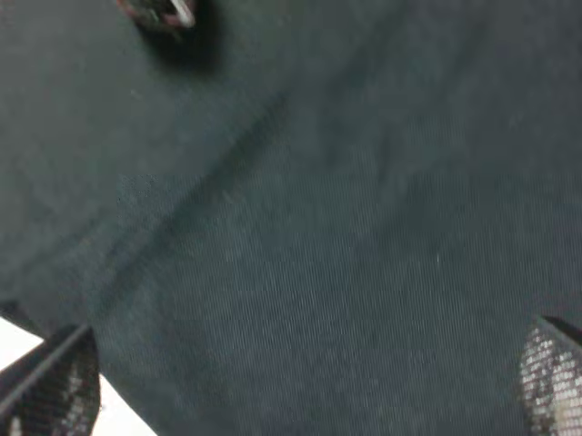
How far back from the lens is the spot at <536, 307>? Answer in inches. around 14.7 in
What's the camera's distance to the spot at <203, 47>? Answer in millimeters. around 351 mm
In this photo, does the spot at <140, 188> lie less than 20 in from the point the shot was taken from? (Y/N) Y
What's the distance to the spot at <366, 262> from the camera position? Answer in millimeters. around 367 mm
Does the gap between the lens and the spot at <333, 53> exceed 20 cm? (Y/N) Y
